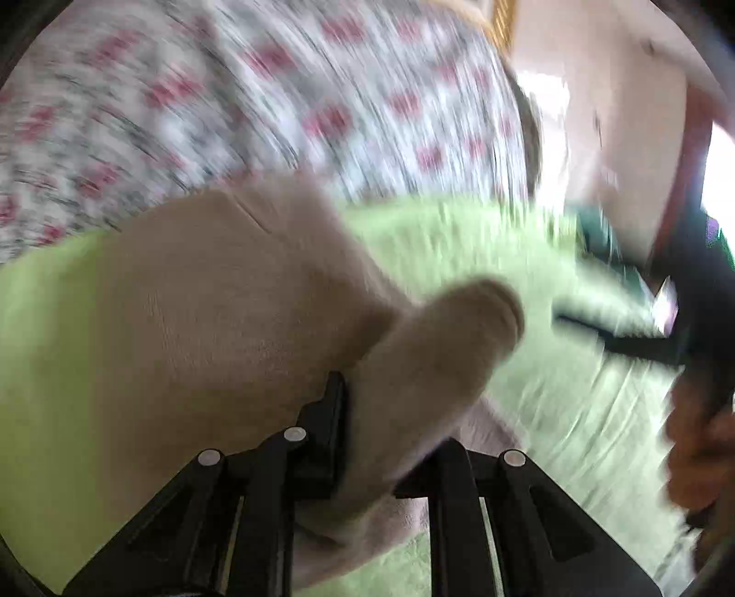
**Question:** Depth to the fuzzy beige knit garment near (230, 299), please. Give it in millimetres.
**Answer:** That's 153 mm.

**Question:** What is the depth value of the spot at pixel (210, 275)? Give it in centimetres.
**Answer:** 15.6 cm.

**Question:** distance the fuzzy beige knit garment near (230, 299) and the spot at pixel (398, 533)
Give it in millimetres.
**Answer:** The distance is about 150 mm.

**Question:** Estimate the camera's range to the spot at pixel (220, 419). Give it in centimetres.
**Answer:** Approximately 11.8 cm.

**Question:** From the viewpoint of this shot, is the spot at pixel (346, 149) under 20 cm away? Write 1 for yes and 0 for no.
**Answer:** 0

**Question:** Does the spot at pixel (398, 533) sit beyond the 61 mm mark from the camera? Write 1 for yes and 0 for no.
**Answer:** 1

